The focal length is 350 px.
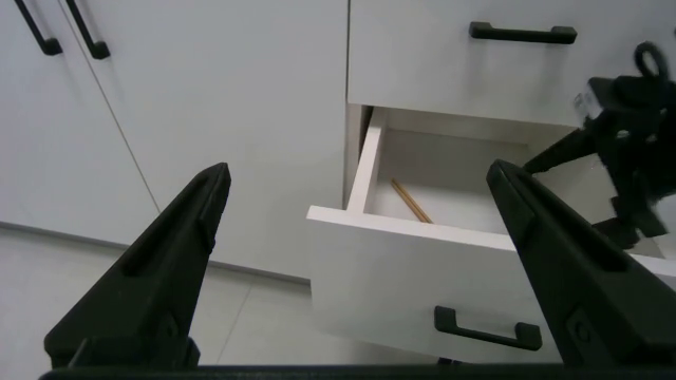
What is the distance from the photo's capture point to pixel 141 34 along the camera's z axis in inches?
17.90

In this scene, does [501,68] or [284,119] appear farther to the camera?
[284,119]

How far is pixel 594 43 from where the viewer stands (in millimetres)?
363

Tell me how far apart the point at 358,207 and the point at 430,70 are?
19.0cm

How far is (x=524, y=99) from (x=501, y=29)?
0.324 feet

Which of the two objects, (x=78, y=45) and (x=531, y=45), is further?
(x=78, y=45)

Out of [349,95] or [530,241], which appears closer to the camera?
[530,241]

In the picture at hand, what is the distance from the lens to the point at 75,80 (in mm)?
525

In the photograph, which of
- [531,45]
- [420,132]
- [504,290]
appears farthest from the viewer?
[420,132]

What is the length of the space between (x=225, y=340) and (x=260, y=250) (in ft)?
0.733

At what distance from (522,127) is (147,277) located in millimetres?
707

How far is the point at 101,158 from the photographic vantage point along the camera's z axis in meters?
0.622

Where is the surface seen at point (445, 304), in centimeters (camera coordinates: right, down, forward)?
(11.2, 11.1, 35.3)

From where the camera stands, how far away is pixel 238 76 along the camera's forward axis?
1.524ft

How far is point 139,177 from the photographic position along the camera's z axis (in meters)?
0.631

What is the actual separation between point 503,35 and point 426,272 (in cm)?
25.6

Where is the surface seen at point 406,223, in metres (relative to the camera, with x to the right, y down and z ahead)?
(0.062, 0.024, 0.306)

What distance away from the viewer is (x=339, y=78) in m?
0.439

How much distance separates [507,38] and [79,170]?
739 mm

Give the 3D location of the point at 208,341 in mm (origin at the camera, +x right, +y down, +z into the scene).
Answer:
(-274, 313, 739)

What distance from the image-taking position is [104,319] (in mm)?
69

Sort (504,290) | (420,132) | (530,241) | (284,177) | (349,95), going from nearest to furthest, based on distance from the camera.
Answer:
1. (530,241)
2. (504,290)
3. (349,95)
4. (284,177)
5. (420,132)

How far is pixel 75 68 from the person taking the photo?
51.1 centimetres
